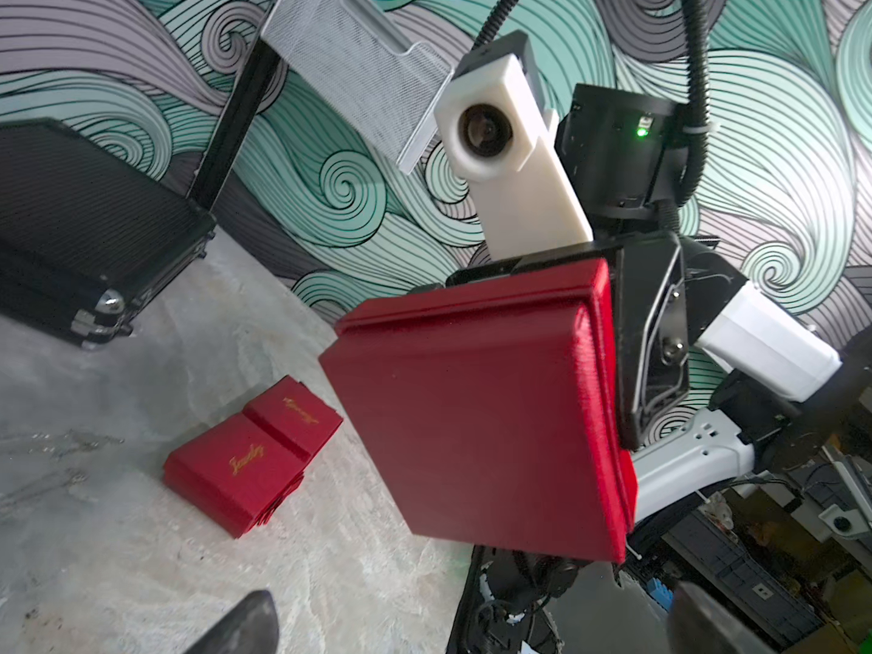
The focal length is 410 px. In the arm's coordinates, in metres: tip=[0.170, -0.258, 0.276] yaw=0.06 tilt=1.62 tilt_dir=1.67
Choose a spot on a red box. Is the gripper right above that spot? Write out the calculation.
Red box: pixel (230, 471)
Going straight down, the gripper lands: below the image
Offset right in the image ≈ -0.089 m
Offset up in the image ≈ 0.225 m
Image right, in the arm's axes = (cos(yaw), sin(yaw)) = (cos(0.06), sin(0.06)) = (0.998, 0.060)
Image up, in the arm's axes = (-sin(yaw), cos(yaw)) = (-0.060, 0.998)
Move = offset right × image right + offset up × image up = -0.089 × (0.998, 0.060) + 0.225 × (-0.060, 0.998) = (-0.102, 0.219) m
Target = tip + move = (0.170, -0.258) + (-0.102, 0.219) = (0.068, -0.039) m
Distance to move = √((-0.102)² + 0.219²) = 0.242 m
Lined up (within 0.02 m)? 0.242 ≥ 0.02, so no
